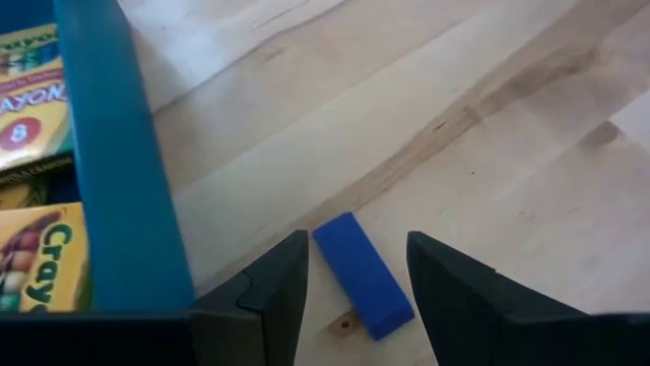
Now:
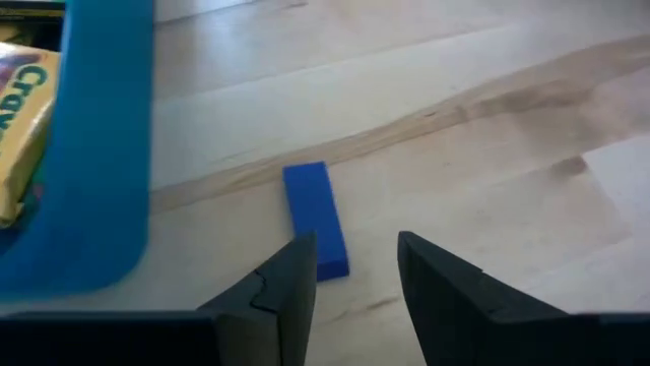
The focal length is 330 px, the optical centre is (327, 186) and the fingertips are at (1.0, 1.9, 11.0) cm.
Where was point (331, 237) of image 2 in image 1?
[383, 286]
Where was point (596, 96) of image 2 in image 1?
[602, 53]
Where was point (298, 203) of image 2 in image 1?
[339, 263]
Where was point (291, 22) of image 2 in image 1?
[275, 72]
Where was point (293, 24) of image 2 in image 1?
[277, 74]
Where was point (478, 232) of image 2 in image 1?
[526, 237]
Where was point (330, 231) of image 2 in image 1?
[381, 280]
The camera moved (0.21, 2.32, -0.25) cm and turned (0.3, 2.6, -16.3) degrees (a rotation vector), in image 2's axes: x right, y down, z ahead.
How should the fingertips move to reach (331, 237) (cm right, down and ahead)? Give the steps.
Match in image 1: (383, 286)
Lens distortion: small
Corrected for the turn = (383, 286) rotated by (-0.3, -2.6, 16.3) degrees = (338, 297)
Parallax in y = 297 - 237 = 60 px
Pixels from centre = 297 - 186 = 111 px
Depth = (focal length × move down - pixels from centre × move ahead) / parallax = (330 × 2.32 - 111 × (-0.25)) / 60 = (765.6 - (-27.75)) / 60 = 793.35 / 60 = 13.2 cm
Right of the camera = (x - centre x) × depth / focal length = (331 - 327) × 13.2 / 330 = 0.2 cm
Down from the camera = (y - centre y) × depth / focal length = (237 - 186) × 13.2 / 330 = 2.0 cm
Offset = (right, down, depth) - fingertips = (0.2, 2.0, 13.2) - (1.0, 1.9, 11.0) = (-0.8, 0.1, 2.2) cm
Is that point where the fingertips would close? no
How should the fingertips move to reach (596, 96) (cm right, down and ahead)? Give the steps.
Match in image 1: (602, 53)
Lens distortion: small
Corrected for the turn = (602, 53) rotated by (-0.3, -2.6, 16.3) degrees = (602, 137)
Parallax in y = 137 - 96 = 41 px
Pixels from centre = 137 - 186 = -49 px
Depth = (focal length × move down - pixels from centre × move ahead) / parallax = (330 × 2.32 - (-49) × (-0.25)) / 41 = (765.6 - 12.25) / 41 = 753.35 / 41 = 18.4 cm
Right of the camera ≈ 15.2 cm
Down from the camera ≈ -5.1 cm
Offset = (right, down, depth) - fingertips = (15.2, -5.1, 18.4) - (1.0, 1.9, 11.0) = (14.2, -7.0, 7.4) cm
Is that point where the fingertips would close? no
